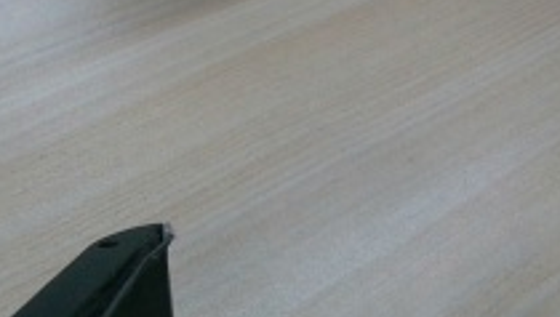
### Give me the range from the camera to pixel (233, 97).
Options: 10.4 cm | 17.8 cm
17.8 cm

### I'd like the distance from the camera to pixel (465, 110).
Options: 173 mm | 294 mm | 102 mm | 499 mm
173 mm

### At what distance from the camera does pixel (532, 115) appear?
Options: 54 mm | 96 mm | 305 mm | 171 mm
171 mm

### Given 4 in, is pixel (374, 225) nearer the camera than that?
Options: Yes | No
No

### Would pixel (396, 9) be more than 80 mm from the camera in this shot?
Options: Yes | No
Yes

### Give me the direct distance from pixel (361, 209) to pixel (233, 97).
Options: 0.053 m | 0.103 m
0.053 m

